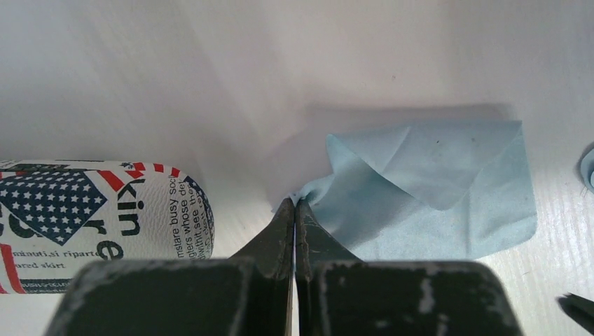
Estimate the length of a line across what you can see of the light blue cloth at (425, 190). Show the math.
True size ≈ 12.3 cm
Edge pixels: (299, 190), (533, 190)
Size in pixels = 533 − 299 = 234 px
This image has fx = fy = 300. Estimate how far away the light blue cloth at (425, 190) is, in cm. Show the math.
Distance = focal length × true size ÷ size in pixels = 300 × 12.3 ÷ 234 = 15.8 cm
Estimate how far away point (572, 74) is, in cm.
13.8
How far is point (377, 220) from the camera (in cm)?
15.3
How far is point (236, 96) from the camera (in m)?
0.137
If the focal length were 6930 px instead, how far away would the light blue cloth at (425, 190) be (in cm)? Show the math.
Distance = focal length × true size ÷ size in pixels = 6930 × 12.3 ÷ 234 = 364.3 cm
